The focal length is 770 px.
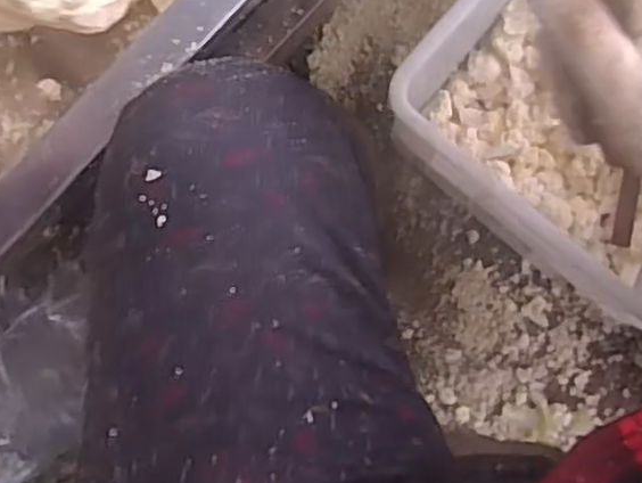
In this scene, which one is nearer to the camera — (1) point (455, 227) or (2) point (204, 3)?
(2) point (204, 3)

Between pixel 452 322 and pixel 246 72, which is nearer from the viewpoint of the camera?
pixel 246 72

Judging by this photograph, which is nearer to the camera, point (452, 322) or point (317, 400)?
point (317, 400)

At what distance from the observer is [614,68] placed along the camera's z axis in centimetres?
31.9

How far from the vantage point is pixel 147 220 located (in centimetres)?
41.0

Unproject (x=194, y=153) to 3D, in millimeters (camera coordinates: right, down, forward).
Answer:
(-63, -46, 402)

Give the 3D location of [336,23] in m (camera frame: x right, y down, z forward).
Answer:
(0.019, -0.257, 0.887)

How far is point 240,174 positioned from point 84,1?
0.491 feet

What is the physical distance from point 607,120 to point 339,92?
22.79 inches

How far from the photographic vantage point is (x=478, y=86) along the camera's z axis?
0.837 meters

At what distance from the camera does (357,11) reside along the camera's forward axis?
0.887 m

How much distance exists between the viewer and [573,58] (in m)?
0.332

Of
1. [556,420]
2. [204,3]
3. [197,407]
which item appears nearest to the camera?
[197,407]

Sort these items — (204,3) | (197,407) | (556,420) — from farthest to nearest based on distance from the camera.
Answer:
(556,420), (204,3), (197,407)

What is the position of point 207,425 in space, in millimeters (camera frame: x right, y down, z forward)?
(-54, 91, 414)

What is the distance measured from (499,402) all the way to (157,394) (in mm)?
543

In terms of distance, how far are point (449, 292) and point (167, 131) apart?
1.775 feet

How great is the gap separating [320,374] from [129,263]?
0.380ft

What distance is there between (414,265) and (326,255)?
466 mm

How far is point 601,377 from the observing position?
33.87 inches

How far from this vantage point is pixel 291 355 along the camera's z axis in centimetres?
42.3

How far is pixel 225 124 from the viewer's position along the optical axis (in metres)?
0.405

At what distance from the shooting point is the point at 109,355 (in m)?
0.428
